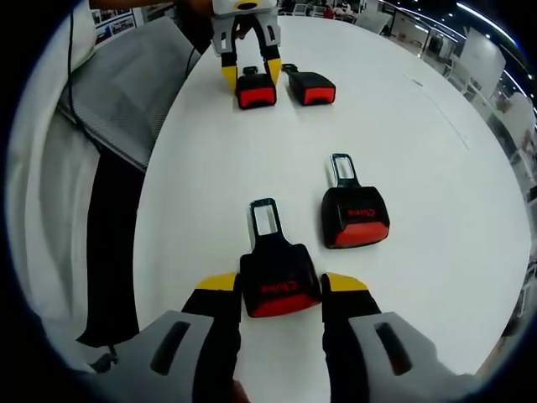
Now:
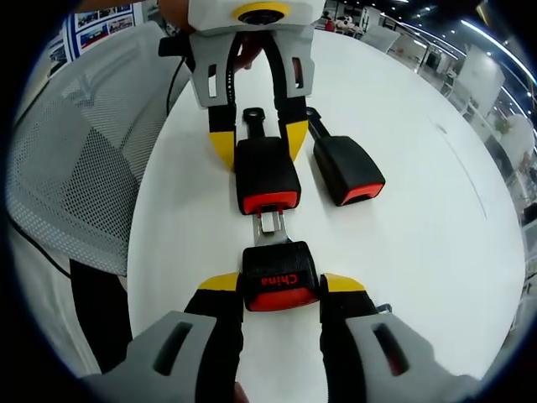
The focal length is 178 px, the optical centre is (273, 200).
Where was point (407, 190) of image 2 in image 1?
[368, 107]
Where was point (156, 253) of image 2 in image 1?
[177, 139]
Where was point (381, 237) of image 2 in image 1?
[340, 125]
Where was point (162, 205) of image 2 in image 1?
[185, 117]
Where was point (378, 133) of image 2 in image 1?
[346, 76]
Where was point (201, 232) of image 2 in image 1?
[211, 123]
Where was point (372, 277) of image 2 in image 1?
[334, 145]
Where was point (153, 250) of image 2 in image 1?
[175, 138]
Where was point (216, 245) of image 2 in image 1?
[220, 127]
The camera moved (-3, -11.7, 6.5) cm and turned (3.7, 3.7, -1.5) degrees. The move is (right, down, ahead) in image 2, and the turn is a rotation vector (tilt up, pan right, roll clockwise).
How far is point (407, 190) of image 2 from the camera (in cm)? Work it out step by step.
Match in image 1: (368, 107)
Lens distortion: too large to triangulate
Estimated depth ≈ 18.1 cm
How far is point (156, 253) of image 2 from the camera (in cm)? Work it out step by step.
Match in image 1: (177, 139)
Lens distortion: too large to triangulate
Estimated depth ≈ 12.8 cm
